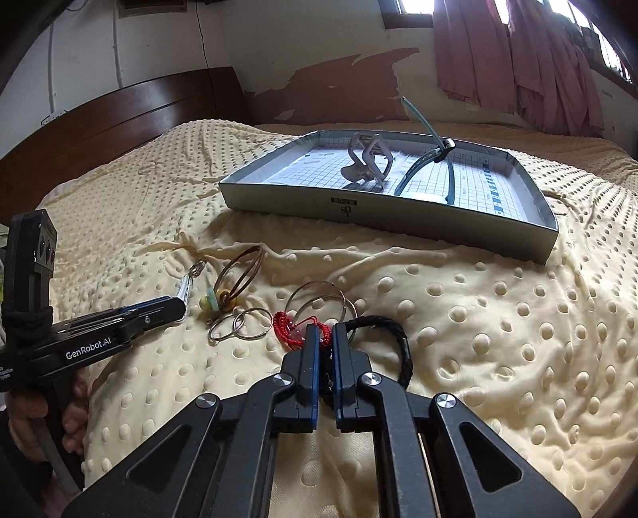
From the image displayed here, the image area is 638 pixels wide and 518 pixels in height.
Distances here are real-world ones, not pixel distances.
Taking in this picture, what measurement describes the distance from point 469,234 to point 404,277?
0.216 feet

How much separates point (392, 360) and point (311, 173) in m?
0.259

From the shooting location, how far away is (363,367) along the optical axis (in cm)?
8.9

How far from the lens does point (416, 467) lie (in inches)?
1.57

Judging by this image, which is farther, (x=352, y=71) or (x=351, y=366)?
(x=352, y=71)

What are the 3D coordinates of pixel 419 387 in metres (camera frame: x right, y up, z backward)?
(0.046, -0.056, -0.099)

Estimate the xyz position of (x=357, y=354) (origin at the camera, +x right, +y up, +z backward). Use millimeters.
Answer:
(16, -36, -98)

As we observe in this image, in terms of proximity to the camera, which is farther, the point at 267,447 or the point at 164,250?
the point at 164,250

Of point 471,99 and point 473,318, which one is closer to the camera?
point 473,318

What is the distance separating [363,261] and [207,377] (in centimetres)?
11.9

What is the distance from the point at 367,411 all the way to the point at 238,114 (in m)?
1.418

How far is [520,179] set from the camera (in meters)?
0.220

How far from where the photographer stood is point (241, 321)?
0.161 m

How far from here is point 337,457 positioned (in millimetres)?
76

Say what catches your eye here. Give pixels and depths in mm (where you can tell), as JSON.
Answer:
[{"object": "red bracelet", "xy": [293, 328]}, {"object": "tray", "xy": [398, 207], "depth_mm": 171}]

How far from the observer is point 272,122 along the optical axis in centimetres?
120.5

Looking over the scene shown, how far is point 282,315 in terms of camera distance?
161mm

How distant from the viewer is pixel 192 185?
1.318 feet
